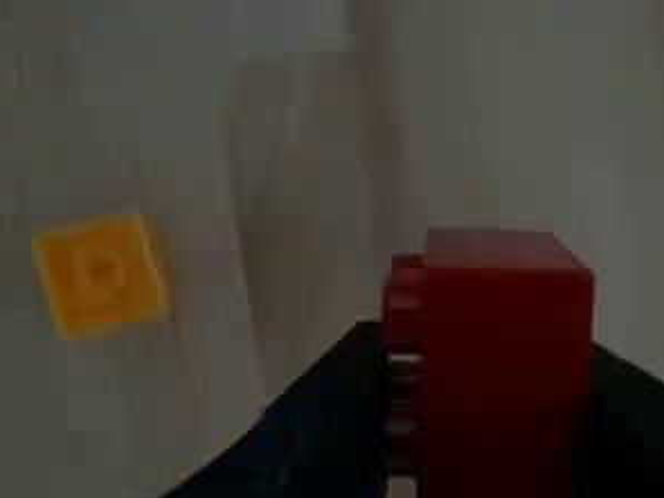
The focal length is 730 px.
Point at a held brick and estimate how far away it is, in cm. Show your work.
Position in the image: (503, 381)
Endpoints: (414, 377), (589, 384)
Span in pixels = √((589 - 414)² + (384 - 377)²) = 175 px
True span ≈ 2.0 cm
Distance from the camera = focal length × true span / span in pixels = 730 × 2.0 / 175 = 8.3 cm
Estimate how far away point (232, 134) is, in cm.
24.2
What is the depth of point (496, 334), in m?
0.082
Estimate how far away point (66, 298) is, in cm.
21.2
